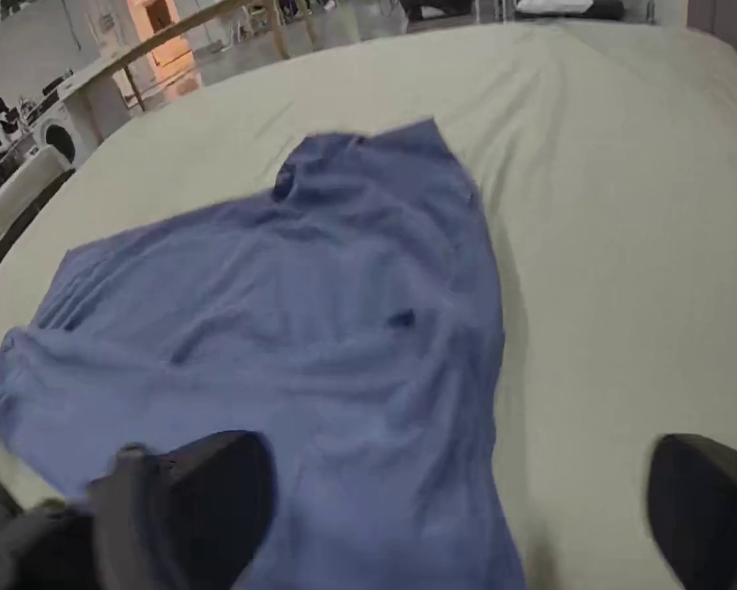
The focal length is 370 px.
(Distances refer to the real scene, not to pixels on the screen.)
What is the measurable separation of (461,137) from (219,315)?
310mm

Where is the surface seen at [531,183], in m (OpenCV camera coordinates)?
(0.145, -0.102, 0.302)

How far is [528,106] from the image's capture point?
40.1 centimetres

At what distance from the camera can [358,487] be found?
0.612ft

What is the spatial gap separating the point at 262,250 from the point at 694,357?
353 millimetres

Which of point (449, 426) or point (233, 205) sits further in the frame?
point (233, 205)

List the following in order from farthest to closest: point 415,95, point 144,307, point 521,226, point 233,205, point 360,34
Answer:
point 360,34, point 415,95, point 233,205, point 144,307, point 521,226

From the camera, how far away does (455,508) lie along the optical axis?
6.44 inches

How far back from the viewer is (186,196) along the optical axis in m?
0.49

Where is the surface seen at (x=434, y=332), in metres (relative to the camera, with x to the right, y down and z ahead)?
(0.040, 0.023, 0.222)

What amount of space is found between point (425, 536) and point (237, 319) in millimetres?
211

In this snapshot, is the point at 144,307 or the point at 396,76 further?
the point at 396,76

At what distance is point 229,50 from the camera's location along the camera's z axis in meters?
5.41

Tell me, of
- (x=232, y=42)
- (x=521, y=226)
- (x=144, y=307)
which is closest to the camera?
(x=521, y=226)

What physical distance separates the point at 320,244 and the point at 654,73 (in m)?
0.59

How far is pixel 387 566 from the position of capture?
156 millimetres

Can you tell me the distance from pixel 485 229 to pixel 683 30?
3.146 ft

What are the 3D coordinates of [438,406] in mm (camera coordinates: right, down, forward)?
(36, 62, 196)

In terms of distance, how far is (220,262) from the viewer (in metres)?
0.35

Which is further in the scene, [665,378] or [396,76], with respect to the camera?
[396,76]

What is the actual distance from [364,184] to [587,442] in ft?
0.92

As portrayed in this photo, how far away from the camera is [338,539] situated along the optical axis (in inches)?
6.80

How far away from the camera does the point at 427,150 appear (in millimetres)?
342
